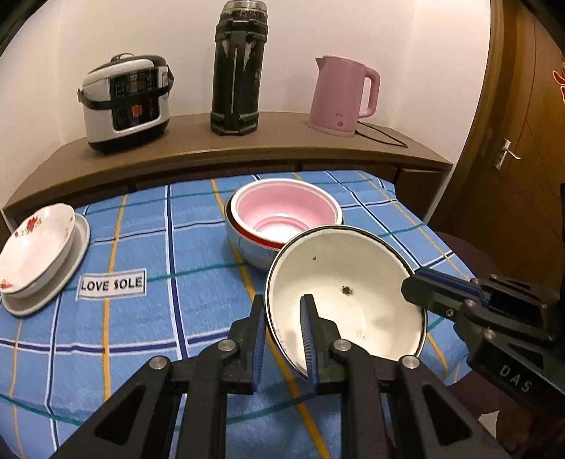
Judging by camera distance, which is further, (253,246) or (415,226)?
(415,226)

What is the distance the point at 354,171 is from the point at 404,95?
2.373ft

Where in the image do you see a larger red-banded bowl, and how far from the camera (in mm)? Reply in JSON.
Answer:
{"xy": [283, 213], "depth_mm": 285}

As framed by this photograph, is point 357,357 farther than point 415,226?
No

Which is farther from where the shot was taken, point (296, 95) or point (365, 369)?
point (296, 95)

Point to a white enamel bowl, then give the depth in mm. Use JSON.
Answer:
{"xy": [347, 295], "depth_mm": 159}

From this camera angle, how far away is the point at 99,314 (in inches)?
6.38

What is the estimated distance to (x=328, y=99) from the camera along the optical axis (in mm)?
526

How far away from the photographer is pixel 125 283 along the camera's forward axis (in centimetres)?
19.8

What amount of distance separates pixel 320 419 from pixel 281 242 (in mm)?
153

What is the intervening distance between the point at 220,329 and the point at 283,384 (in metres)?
0.074

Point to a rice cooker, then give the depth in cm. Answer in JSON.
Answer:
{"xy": [126, 99], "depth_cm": 30.0}

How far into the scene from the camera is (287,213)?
0.286m

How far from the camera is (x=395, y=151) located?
0.577 metres

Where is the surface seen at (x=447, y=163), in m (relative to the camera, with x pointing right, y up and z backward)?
(0.638, 0.270, -0.686)

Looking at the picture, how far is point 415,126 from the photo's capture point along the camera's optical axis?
32.68 inches

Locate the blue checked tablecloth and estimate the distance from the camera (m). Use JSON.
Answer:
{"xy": [150, 339], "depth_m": 0.160}

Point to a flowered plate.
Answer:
[34, 246]

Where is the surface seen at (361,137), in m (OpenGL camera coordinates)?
(0.237, 0.283, -0.621)

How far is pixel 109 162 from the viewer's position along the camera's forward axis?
1.068 ft

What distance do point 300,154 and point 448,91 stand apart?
2.564 feet

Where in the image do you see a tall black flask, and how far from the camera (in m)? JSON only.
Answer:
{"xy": [239, 68], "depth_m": 0.354}

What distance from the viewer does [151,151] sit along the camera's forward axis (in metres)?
0.367
